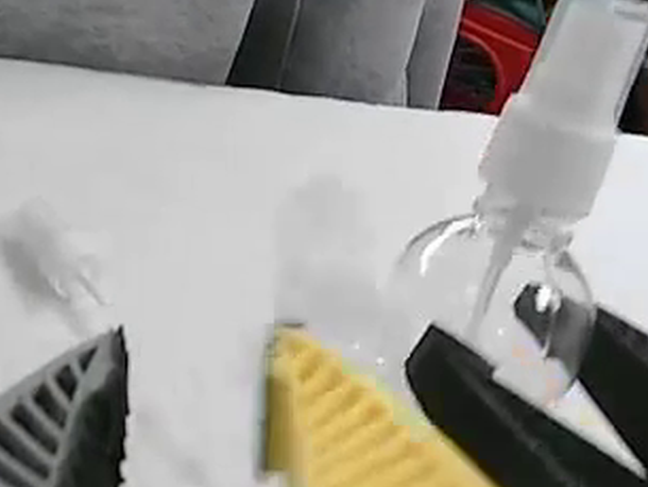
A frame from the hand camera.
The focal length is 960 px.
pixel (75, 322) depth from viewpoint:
0.368m
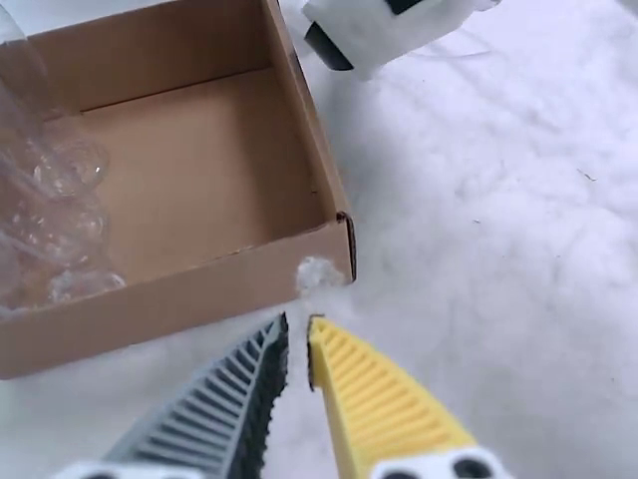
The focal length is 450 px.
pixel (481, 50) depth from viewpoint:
0.279m
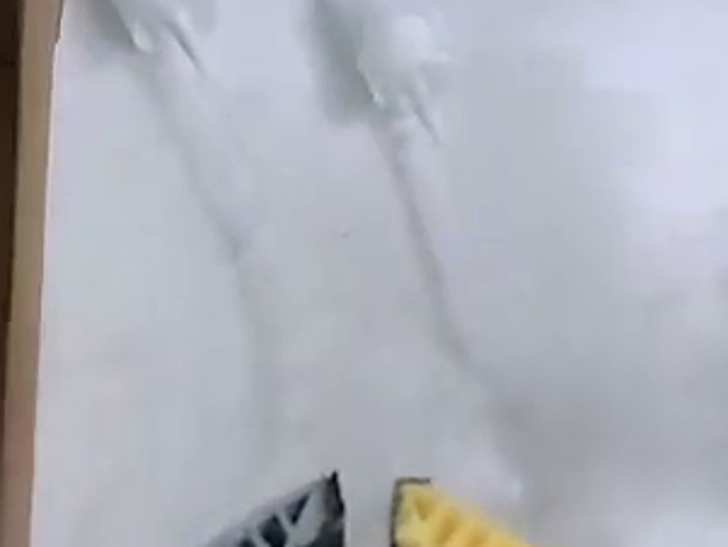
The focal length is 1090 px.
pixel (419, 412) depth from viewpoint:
0.275m
